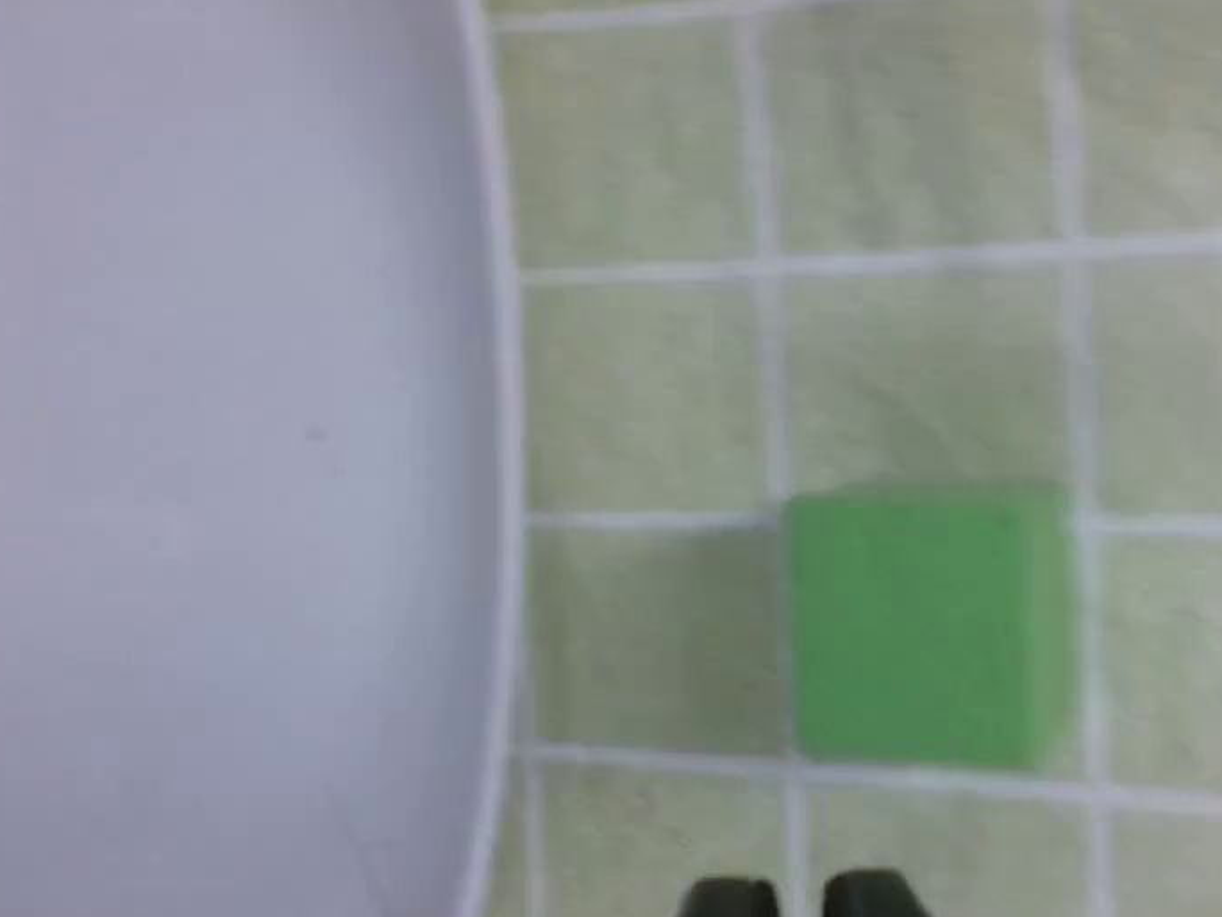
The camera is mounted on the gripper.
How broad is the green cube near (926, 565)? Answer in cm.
4.0 cm
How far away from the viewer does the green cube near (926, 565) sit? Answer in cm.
21.9 cm
